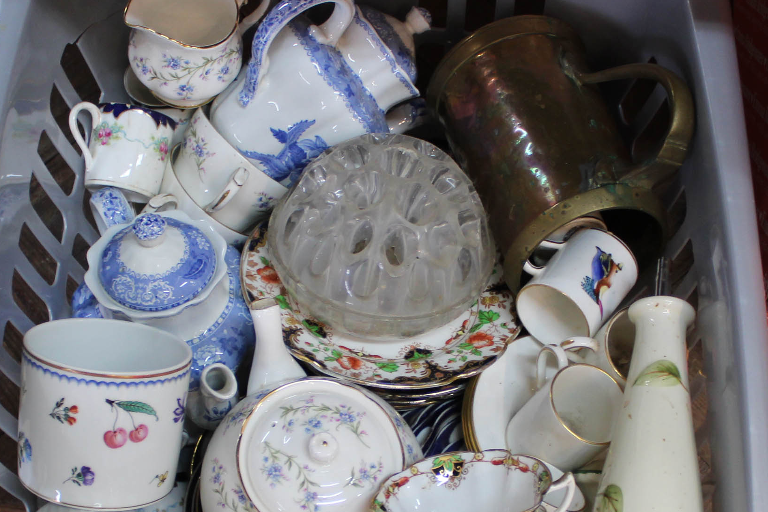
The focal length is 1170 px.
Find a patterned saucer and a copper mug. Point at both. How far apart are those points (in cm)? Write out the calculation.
Patterned saucer: pixel (390, 356), depth ≈ 69.6 cm
Copper mug: pixel (550, 136), depth ≈ 67.4 cm
Offset across the image ≈ 15.6 cm
Depth offset = 69.6 - 67.4 = 2.2 cm
Total distance = sqrt(offset across the image^2 + depth offset^2) = sqrt(15.6^2 + 2.2^2) = 15.8 cm
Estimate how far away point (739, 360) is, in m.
0.591
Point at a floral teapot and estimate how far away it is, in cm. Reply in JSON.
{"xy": [304, 488], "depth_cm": 58.9}
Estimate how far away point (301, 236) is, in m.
0.700
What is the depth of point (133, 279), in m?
0.662
